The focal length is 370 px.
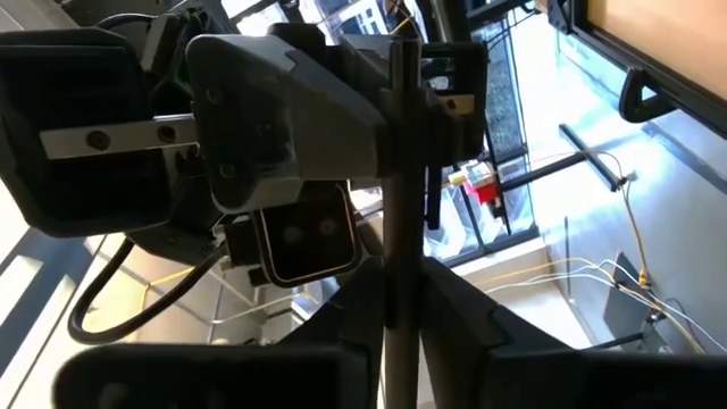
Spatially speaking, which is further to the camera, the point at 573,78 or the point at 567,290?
the point at 567,290

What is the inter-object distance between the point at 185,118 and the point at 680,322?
322.6 cm

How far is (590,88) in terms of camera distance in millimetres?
2336

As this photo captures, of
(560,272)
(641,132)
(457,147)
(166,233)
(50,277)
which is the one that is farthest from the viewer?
(560,272)

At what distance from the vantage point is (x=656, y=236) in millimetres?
2290

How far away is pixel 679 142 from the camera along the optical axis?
1759 millimetres

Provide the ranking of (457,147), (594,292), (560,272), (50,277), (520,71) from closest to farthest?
(457,147) < (50,277) < (520,71) < (594,292) < (560,272)

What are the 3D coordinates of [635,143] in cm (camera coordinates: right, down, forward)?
(155.8, -37.5, 211.0)

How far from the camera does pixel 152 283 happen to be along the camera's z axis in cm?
363.3

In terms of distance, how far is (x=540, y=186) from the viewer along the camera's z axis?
13.645ft

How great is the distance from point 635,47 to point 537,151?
350.4cm

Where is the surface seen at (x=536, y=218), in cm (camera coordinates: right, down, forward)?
(223.6, 13.5, 482.5)

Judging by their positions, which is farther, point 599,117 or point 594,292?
point 594,292

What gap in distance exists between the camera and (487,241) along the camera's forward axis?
479.9 cm

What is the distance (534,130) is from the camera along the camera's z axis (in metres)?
3.595

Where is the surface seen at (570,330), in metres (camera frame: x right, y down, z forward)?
(2.577, 1.538, 4.610)

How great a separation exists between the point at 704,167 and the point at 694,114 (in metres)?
1.750

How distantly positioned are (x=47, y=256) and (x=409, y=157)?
6.959 ft

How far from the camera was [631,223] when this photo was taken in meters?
2.503

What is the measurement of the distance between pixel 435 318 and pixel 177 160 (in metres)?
0.118

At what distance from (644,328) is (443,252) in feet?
7.961

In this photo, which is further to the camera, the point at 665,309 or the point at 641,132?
the point at 665,309

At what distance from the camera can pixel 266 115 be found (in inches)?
4.79
